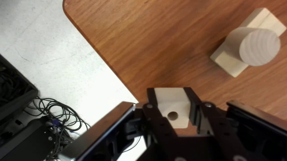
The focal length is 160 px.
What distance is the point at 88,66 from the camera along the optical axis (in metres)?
1.019

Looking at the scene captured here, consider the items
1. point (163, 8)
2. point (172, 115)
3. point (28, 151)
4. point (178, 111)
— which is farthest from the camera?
point (28, 151)

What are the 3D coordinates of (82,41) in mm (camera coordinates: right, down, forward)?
(-364, -234, 994)

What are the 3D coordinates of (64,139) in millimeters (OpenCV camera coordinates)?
(-539, 403, 1128)

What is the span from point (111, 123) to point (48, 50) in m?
1.139

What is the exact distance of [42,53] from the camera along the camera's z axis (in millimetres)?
1065

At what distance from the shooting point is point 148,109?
4.75 inches

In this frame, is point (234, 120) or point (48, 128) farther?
point (48, 128)

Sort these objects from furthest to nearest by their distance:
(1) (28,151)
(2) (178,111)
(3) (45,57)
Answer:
(3) (45,57), (1) (28,151), (2) (178,111)

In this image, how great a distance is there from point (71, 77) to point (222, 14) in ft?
3.447

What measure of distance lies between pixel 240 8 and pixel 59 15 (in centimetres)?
106.0

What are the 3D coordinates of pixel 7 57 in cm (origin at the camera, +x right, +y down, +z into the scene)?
(-89.3, -15.6, 108.1)

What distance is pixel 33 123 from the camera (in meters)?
1.048

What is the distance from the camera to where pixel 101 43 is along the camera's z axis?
18.1 cm

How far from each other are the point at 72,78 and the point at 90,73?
0.442ft

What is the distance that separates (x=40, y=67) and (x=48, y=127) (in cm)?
40.6

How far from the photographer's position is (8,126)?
113.0 cm

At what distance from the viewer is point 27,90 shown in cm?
104.9

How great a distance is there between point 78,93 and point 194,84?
3.320ft

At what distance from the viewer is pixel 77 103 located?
1.097 meters

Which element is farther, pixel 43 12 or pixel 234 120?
pixel 43 12

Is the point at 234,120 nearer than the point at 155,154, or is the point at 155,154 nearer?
the point at 155,154

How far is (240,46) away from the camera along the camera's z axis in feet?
0.413
